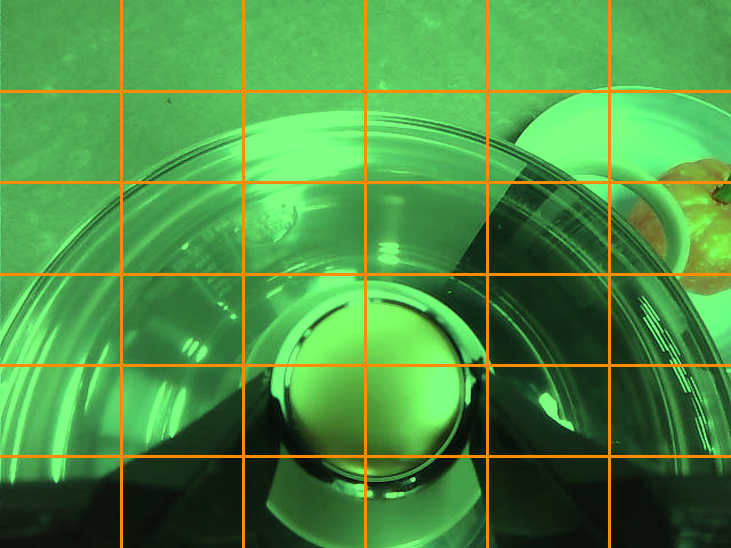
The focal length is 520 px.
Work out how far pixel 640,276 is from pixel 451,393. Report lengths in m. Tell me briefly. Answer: Somewhere around 0.124 m.
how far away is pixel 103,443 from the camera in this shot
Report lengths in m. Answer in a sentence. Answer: It's about 0.190 m away.
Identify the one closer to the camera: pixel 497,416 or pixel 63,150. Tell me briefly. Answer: Pixel 497,416, by the look of it.
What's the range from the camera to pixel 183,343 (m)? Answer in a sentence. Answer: I'd estimate 0.216 m.
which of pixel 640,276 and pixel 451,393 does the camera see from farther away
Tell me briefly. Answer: Pixel 640,276, by depth.
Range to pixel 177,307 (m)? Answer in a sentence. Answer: I'd say 0.212 m.
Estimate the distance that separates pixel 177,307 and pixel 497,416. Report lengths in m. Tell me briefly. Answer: Roughly 0.153 m in a straight line.
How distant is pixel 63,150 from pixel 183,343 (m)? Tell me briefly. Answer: Approximately 0.242 m.
